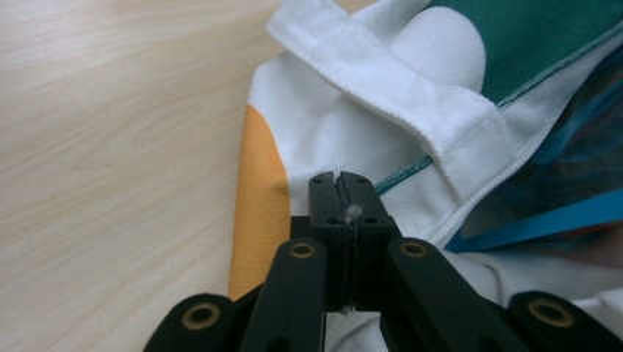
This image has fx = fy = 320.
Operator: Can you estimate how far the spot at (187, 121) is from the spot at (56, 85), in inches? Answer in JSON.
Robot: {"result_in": 2.5}
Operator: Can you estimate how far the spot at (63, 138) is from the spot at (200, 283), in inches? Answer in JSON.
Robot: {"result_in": 3.7}
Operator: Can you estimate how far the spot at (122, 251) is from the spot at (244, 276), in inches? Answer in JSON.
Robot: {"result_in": 2.4}
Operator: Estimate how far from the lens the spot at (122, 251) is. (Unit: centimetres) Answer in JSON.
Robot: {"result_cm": 13.3}
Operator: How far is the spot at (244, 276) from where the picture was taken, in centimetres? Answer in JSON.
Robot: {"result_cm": 11.1}
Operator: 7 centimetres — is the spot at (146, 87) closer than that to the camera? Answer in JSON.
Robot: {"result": false}
